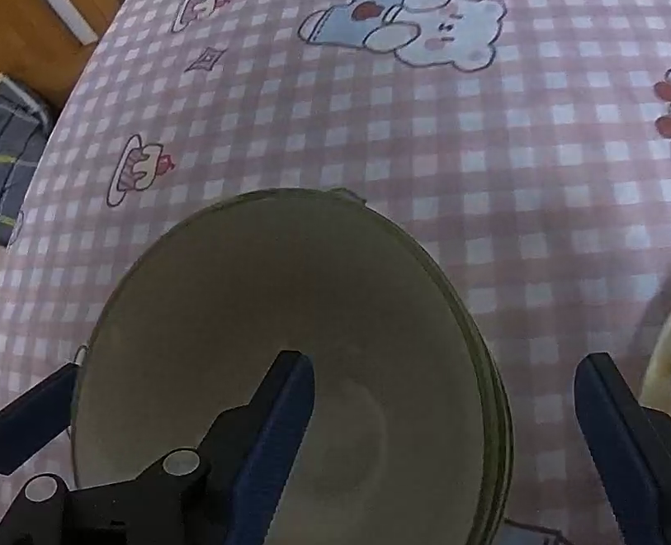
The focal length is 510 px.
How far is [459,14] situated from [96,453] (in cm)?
29.9

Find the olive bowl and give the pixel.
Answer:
(378, 396)

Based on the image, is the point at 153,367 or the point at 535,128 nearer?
the point at 153,367

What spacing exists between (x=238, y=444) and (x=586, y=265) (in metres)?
0.174

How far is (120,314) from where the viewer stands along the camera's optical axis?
0.153 meters

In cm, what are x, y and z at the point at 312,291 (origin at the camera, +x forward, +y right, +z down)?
(14.3, -0.7, 0.5)

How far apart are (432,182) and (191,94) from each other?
0.187 meters

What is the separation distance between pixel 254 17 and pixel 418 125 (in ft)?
0.568

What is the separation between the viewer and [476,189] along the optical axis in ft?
0.764

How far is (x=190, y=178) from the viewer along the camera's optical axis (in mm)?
295

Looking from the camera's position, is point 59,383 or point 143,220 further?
point 143,220

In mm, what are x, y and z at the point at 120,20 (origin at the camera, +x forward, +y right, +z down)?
(408, -216, -227)

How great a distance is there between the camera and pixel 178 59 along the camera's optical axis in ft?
1.142

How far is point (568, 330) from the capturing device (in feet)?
0.642

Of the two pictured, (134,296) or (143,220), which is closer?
(134,296)

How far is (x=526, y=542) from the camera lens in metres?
0.171

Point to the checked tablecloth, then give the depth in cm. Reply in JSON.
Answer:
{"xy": [530, 63], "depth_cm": 25.0}

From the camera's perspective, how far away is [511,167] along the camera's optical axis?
0.231m

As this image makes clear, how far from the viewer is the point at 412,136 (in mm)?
255
